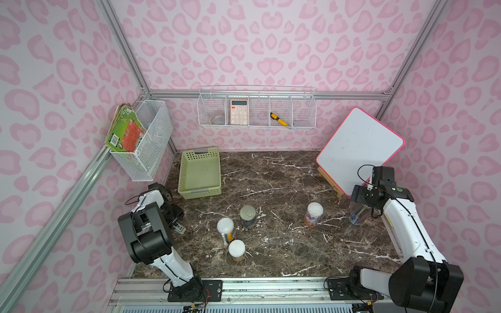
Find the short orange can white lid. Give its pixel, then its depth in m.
(237, 247), 0.787 m
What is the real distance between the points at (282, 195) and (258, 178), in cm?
16.9
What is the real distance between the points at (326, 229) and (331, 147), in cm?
41.8
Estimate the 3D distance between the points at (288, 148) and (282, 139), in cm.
8.4
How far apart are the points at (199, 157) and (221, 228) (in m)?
0.537
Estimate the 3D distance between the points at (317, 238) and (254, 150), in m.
0.634
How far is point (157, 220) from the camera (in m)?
0.496
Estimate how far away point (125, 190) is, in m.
0.839
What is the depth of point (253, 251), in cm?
84.6
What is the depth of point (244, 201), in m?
1.004
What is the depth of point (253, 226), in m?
0.887
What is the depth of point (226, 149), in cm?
127.0
